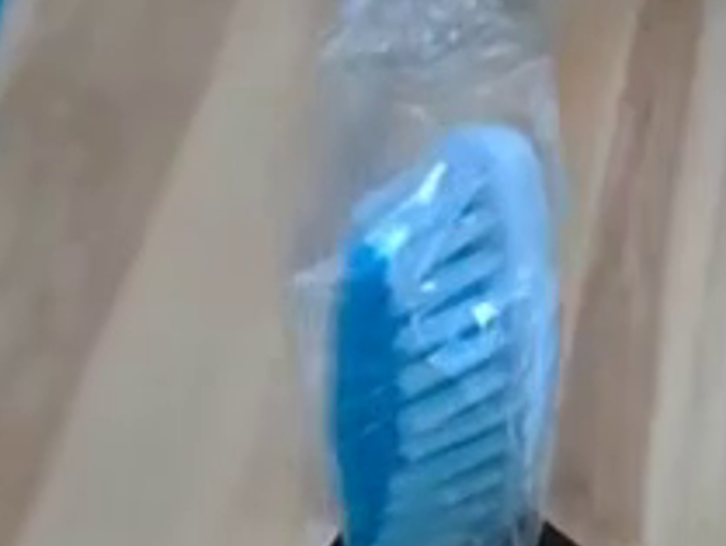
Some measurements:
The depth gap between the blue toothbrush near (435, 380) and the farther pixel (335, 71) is 26.0 cm.
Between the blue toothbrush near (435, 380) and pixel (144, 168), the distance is 22.8 cm.
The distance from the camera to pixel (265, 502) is 27.5 cm.
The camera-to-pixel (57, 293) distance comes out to 26.7 cm.
